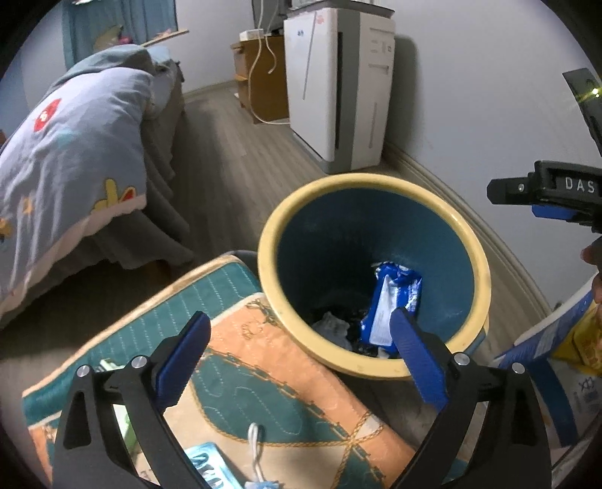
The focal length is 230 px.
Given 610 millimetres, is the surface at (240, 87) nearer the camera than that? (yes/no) No.
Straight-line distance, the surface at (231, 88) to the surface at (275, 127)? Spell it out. One thousand five hundred thirty-three millimetres.
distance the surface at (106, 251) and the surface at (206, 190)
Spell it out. Four hundred sixty-six millimetres.
